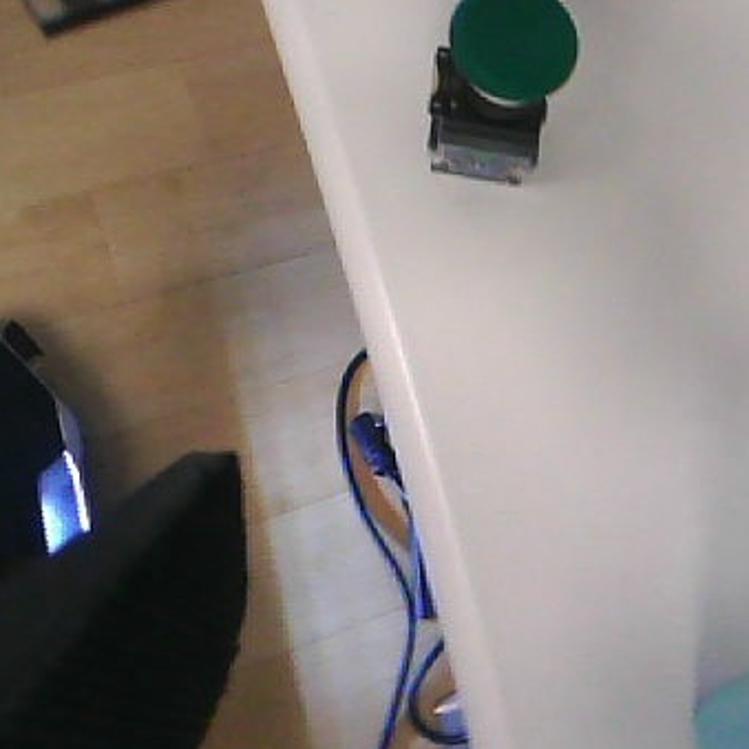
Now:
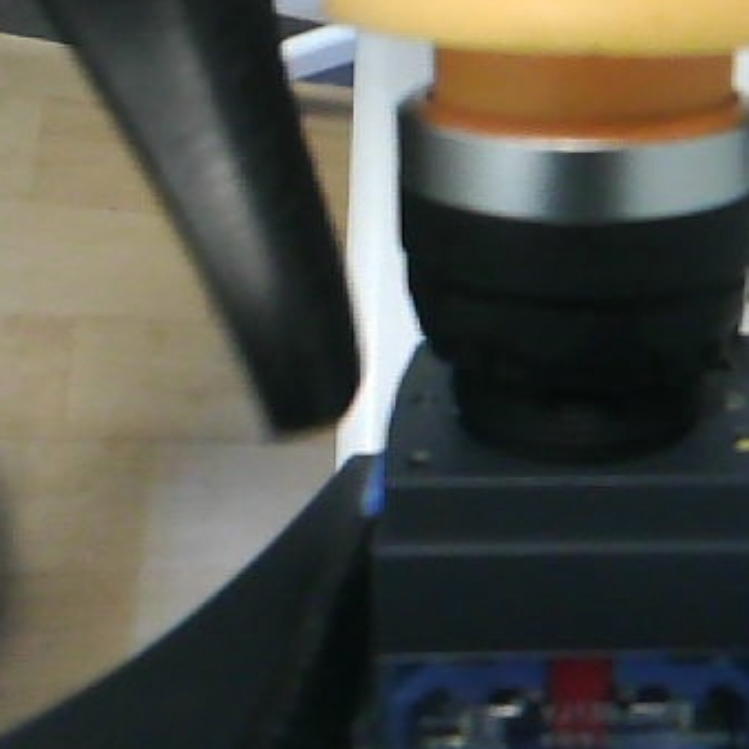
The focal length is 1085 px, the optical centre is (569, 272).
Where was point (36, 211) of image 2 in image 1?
[13, 103]
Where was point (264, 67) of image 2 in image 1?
moved
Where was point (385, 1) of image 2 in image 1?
out of view
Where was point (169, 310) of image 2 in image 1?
[173, 159]
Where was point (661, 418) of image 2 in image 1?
out of view
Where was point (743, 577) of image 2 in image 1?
moved
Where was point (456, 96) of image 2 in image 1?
out of view
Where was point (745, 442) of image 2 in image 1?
out of view
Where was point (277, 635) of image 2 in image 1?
on the gripper
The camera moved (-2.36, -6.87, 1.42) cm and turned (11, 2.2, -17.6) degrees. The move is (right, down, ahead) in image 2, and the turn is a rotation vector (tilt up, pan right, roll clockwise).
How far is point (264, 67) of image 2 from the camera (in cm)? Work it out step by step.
Match in image 1: it moved, so can't triangulate
Estimated depth ≈ 8.1 cm
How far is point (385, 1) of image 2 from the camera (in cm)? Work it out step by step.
Match in image 1: out of view, so can't triangulate
Estimated depth ≈ 8.0 cm
